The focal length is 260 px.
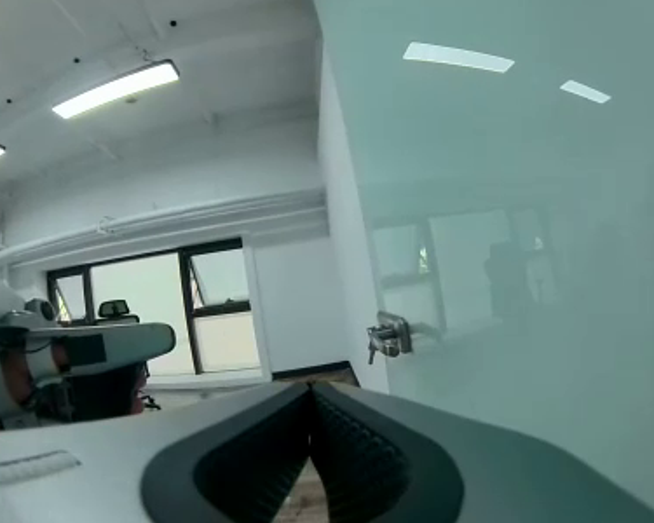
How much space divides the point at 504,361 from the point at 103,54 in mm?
3005

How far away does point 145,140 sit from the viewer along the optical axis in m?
2.632

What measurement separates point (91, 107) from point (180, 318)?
8.012 ft

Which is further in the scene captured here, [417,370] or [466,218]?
[417,370]

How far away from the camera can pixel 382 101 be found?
0.435 meters

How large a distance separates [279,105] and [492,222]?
10.466 ft

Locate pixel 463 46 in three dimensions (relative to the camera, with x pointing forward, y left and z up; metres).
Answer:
(0.205, -0.141, 0.216)

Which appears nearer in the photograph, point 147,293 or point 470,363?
point 470,363

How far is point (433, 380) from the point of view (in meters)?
0.427

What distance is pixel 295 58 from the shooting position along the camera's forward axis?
2.127m

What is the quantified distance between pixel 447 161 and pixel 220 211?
2534 mm

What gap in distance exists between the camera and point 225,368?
2.956 m

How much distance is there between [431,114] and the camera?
0.300 meters

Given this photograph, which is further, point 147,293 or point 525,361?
point 147,293

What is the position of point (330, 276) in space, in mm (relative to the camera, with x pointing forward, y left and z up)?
(2913, -40, -165)

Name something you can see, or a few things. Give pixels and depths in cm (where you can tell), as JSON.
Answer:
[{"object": "glass", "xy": [590, 215]}, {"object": "handle", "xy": [388, 333], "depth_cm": 54.7}]

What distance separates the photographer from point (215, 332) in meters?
2.966

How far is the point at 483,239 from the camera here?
0.258 m
